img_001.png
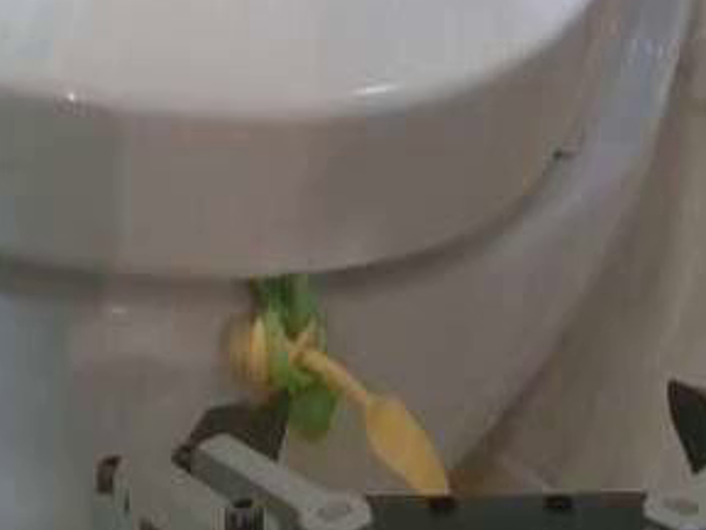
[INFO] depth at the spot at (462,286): 31.0 cm
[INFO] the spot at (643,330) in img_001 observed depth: 81.1 cm
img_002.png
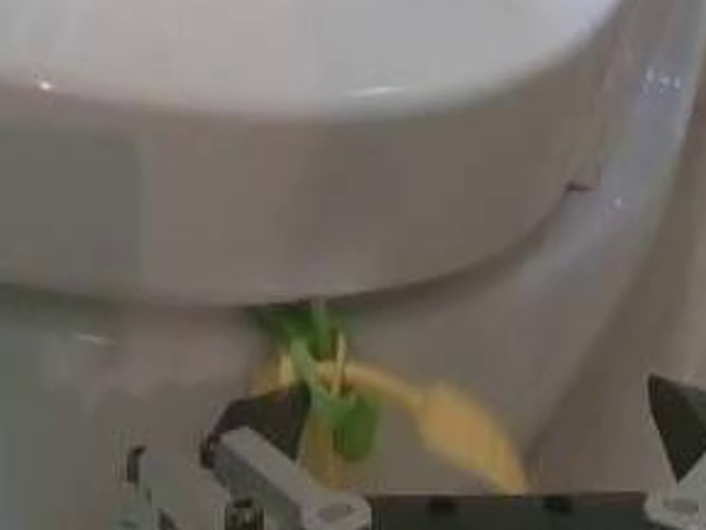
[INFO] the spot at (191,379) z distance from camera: 19.5 cm
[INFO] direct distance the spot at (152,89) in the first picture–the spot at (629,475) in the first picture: 74.5 cm
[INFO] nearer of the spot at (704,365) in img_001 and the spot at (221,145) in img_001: the spot at (221,145) in img_001
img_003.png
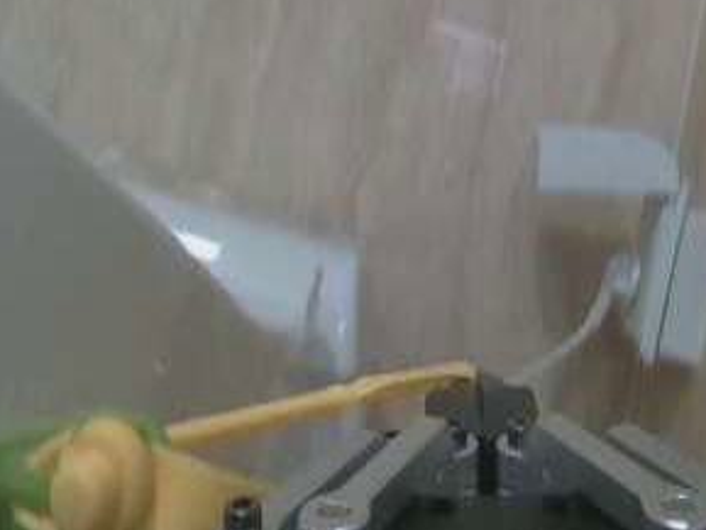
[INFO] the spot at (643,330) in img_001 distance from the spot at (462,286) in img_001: 56.7 cm
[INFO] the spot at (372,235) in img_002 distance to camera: 20.8 cm
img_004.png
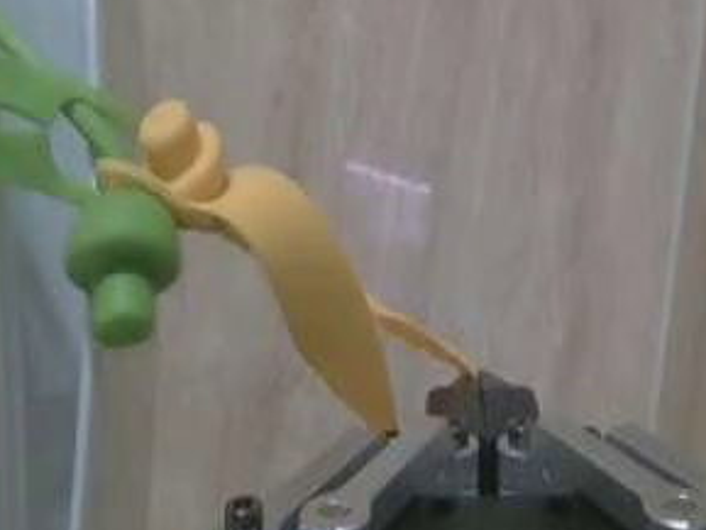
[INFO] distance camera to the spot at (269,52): 61.9 cm
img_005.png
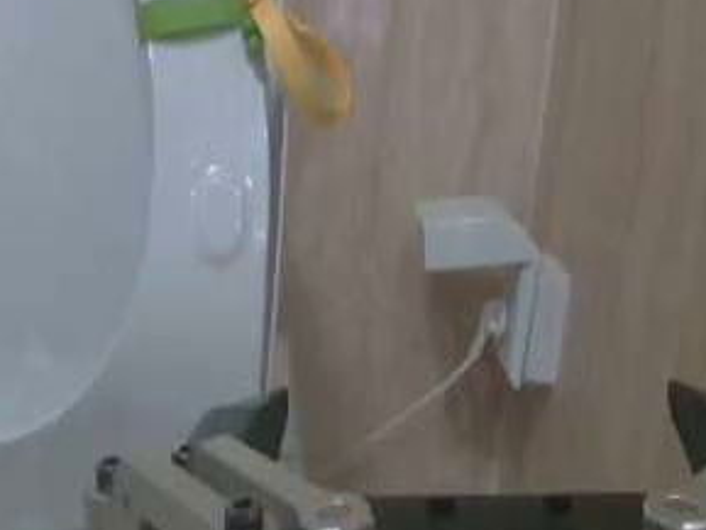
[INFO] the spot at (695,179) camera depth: 57.1 cm
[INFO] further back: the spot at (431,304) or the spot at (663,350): the spot at (431,304)
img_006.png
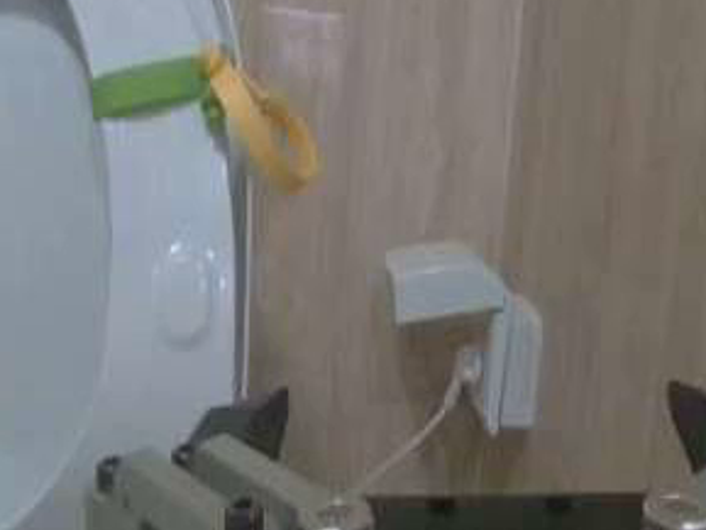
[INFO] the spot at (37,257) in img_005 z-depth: 60.3 cm
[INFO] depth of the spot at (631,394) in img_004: 61.4 cm
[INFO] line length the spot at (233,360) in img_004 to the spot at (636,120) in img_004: 34.5 cm
